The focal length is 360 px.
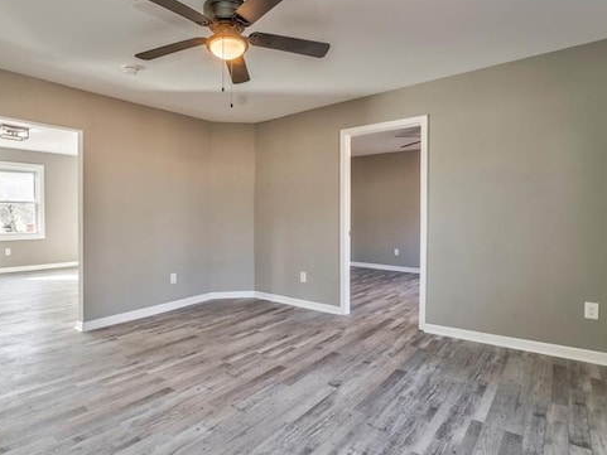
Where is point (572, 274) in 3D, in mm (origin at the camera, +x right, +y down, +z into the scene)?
(2187, 386, 3174)

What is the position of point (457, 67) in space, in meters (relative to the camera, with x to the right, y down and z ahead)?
(1.38, -1.45, 3.43)

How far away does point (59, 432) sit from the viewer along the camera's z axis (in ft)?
6.25

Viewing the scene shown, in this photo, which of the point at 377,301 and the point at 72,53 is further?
the point at 377,301

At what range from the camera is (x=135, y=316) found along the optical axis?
408cm

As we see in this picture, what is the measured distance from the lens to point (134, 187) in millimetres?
4106

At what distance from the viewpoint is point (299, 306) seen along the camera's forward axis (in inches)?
187

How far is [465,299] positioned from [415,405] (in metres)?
1.59

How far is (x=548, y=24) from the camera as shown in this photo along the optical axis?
270 centimetres

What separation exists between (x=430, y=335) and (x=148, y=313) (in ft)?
10.4

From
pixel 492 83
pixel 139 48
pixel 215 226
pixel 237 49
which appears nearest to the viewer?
pixel 237 49

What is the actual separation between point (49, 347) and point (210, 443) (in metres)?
2.19

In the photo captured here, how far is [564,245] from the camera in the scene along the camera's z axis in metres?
3.19

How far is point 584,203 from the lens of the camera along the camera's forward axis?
3109mm

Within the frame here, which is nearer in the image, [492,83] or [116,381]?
[116,381]

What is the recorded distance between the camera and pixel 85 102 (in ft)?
12.0

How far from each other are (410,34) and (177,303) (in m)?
3.87

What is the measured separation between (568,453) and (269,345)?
2.16 m

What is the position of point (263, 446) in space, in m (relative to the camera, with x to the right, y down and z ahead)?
(-0.22, 1.15, 1.89)

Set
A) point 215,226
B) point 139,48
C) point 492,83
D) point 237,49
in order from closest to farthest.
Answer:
point 237,49
point 139,48
point 492,83
point 215,226

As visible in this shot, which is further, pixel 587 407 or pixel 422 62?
pixel 422 62

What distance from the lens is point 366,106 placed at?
4.17m

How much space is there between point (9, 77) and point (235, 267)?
10.9 ft
